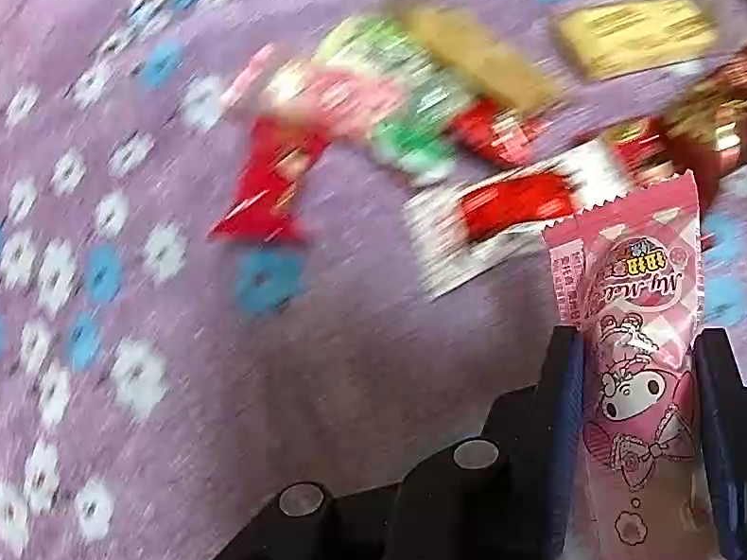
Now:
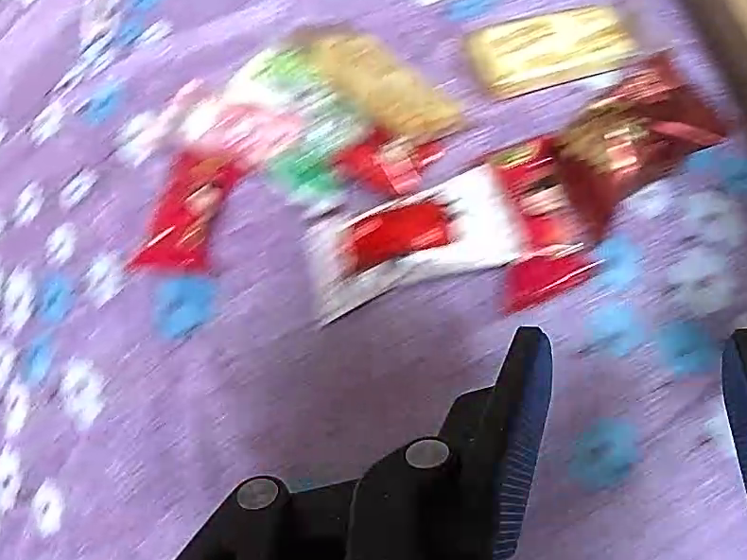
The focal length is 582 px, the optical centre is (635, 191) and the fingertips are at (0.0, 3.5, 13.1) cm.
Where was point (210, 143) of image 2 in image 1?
[301, 107]
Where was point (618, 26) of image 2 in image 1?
[701, 16]
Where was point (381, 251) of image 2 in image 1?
[499, 221]
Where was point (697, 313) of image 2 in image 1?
out of view
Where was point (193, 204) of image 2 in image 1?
[284, 169]
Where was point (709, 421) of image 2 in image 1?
out of view
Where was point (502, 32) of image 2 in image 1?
[596, 15]
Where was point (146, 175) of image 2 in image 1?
[217, 141]
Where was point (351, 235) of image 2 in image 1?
[462, 205]
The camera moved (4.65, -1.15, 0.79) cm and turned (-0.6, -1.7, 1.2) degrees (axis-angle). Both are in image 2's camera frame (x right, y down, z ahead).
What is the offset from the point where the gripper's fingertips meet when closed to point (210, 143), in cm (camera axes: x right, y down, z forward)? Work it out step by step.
Match in image 1: (301, 107)
Lens distortion: too large to triangulate
Depth by eye ≈ 17.7 cm
Right of the camera ≈ -16.1 cm
Down from the camera ≈ -1.8 cm
Offset = (right, down, depth) − fingertips = (-16.1, -1.8, 17.7) − (0.0, 3.5, 13.1) = (-16.1, -5.3, 4.6) cm
Between the fingers? no
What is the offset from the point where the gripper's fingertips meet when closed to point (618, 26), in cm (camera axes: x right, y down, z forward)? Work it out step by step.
Match in image 1: (701, 16)
Lens distortion: small
Without the rotation = (701, 16) rotated by (0.6, 1.7, -1.2) degrees = (715, 7)
Parallax in x = 715 − 618 = 97 px
Pixels from centre = 715 − 635 = 80 px
Depth = (focal length × move right − pixels from centre × move ahead) ÷ parallax = (582 × 4.65 − 80 × 0.79) ÷ 97 = (2706.3 − 63.2) ÷ 97 = 2643.1 ÷ 97 = 27.2 cm
Right of the camera ≈ -0.8 cm
Down from the camera ≈ -8.0 cm
Offset = (right, down, depth) − fingertips = (-0.8, -8.0, 27.2) − (0.0, 3.5, 13.1) = (-0.8, -11.5, 14.1) cm
Between the fingers? no
